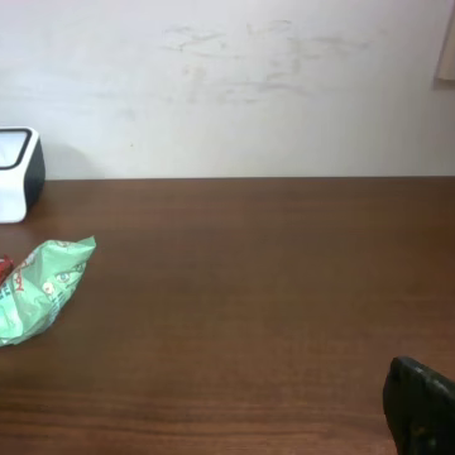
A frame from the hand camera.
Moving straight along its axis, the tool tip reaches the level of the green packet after 19.4 cm.
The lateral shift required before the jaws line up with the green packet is 11.4 cm left.
